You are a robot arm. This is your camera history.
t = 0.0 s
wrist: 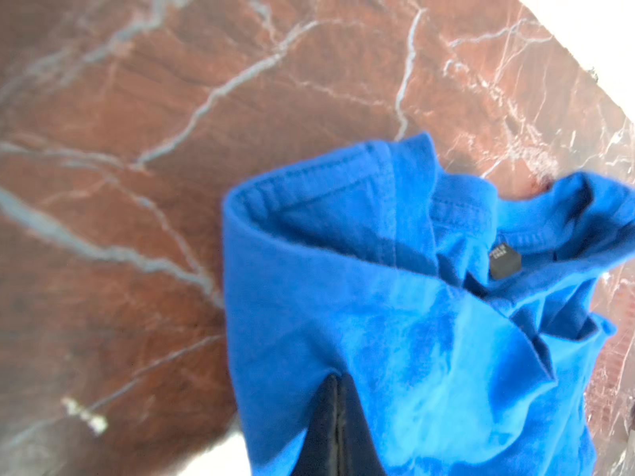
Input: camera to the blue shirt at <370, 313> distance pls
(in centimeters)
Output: I'd estimate 8.9 cm.
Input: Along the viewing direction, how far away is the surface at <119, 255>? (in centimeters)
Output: The surface at <119, 255> sits about 6.7 cm away.
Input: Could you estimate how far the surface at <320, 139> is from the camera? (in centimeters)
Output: Around 8.3 cm.
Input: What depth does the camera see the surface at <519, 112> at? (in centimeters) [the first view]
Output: The surface at <519, 112> sits about 12.2 cm away.
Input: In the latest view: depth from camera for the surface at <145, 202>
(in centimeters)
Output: That's 6.8 cm.
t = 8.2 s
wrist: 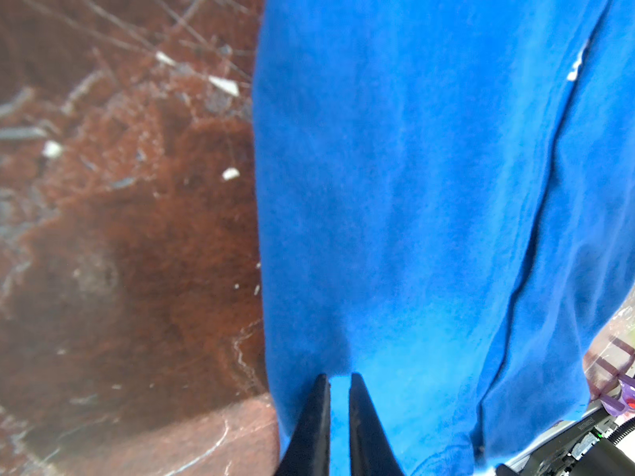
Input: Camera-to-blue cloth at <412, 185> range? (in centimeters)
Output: Roughly 7.9 cm from the viewpoint.
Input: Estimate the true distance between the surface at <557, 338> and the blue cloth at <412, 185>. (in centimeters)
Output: Close to 15.9 cm.
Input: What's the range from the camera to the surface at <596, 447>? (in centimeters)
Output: The camera is 28.6 cm from the surface at <596, 447>.
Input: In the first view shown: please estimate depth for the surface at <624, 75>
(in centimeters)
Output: Looks like 17.1 cm.
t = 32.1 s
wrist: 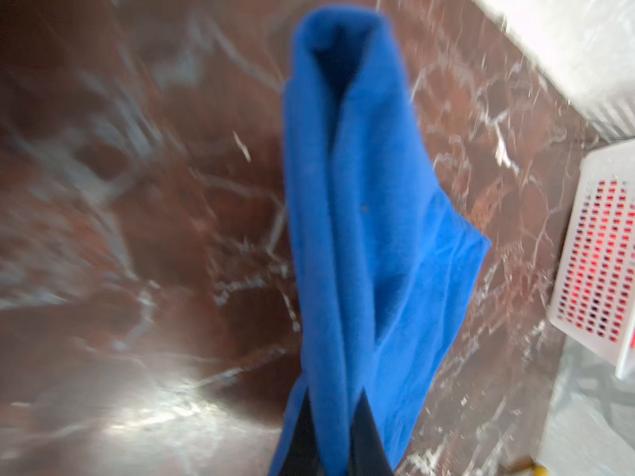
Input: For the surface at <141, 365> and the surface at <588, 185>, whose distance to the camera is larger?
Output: The surface at <588, 185>, it's more distant.
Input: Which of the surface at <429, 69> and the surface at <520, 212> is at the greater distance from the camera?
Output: My answer is the surface at <520, 212>.
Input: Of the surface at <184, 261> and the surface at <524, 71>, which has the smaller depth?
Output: The surface at <184, 261> is closest.
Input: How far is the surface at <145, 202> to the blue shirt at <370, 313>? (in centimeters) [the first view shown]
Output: I'd say 7.1 cm.
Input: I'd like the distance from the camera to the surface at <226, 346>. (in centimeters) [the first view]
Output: Depth: 8.1 cm.
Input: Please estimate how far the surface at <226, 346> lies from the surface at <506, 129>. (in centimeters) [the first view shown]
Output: That's roughly 14.5 cm.
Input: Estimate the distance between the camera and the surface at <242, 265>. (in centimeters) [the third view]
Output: That's 16.0 cm.
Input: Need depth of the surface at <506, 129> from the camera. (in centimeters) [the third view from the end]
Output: About 11.9 cm from the camera.
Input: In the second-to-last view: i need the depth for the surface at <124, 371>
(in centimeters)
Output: The camera is 7.5 cm from the surface at <124, 371>.
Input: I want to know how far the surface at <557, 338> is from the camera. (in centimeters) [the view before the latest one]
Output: 15.4 cm.
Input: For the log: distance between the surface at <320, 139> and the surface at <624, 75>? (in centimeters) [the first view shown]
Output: Estimated: 24.6 cm.
